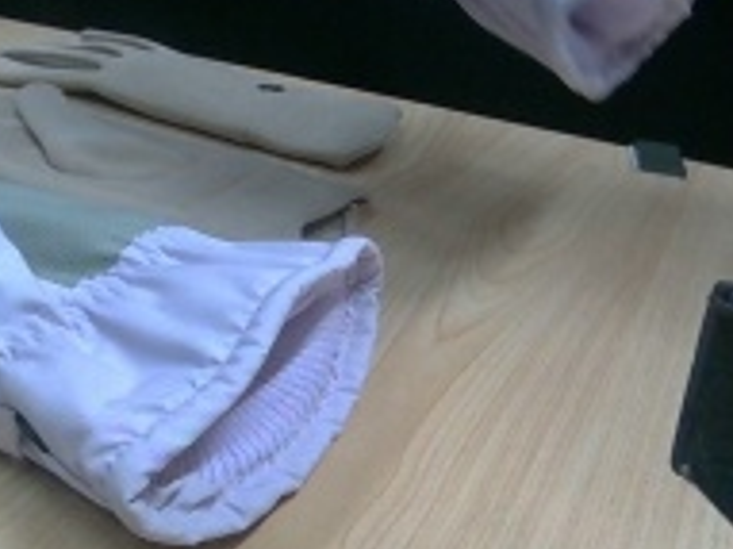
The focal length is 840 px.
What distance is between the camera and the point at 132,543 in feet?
0.559

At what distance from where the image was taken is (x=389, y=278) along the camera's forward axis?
0.295m

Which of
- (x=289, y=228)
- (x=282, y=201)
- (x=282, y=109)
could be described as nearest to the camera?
(x=289, y=228)

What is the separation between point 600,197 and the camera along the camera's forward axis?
39.1 centimetres

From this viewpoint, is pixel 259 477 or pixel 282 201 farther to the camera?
pixel 282 201

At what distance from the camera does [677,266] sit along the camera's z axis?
1.098 feet

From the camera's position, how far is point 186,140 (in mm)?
394

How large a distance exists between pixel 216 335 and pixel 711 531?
121mm

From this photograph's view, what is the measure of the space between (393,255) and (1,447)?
17.0 cm

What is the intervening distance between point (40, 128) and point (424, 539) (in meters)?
0.245

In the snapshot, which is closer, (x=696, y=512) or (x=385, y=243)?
(x=696, y=512)

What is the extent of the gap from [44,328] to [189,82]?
0.283m

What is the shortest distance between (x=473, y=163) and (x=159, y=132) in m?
0.150

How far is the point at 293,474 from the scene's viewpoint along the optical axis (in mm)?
192

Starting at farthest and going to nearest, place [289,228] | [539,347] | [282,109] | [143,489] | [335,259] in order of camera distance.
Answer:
1. [282,109]
2. [289,228]
3. [539,347]
4. [335,259]
5. [143,489]

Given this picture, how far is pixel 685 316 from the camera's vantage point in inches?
11.80

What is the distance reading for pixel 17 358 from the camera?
0.170m

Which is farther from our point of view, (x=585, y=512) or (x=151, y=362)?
(x=585, y=512)

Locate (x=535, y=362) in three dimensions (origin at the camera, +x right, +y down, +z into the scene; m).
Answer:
(0.048, 0.026, 0.260)

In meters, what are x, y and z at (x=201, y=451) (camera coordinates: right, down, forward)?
(-0.034, 0.037, 0.170)

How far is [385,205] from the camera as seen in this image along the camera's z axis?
1.161 feet

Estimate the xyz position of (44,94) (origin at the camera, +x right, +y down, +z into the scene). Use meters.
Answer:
(-0.149, -0.084, 0.366)
